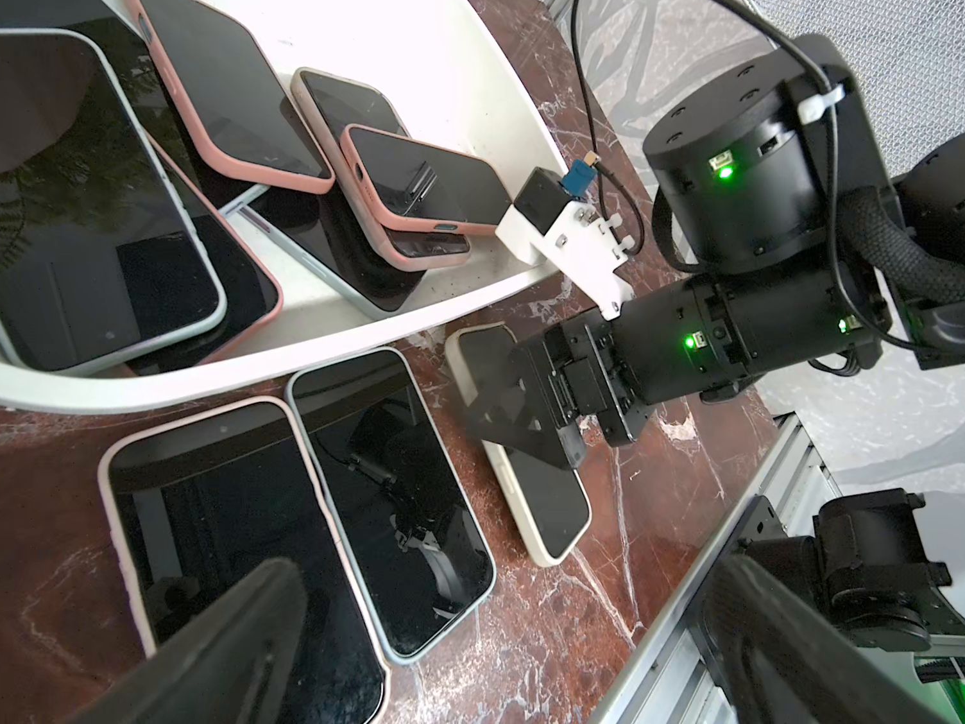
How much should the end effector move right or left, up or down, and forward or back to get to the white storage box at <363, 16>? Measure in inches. 4.6 in left, 5.9 in up, 14.7 in forward
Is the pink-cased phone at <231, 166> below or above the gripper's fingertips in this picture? above
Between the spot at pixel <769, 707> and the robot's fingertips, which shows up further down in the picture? the spot at pixel <769, 707>
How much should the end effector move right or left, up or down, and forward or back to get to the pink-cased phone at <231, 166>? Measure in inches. 5.4 in left, 2.4 in up, 6.7 in forward
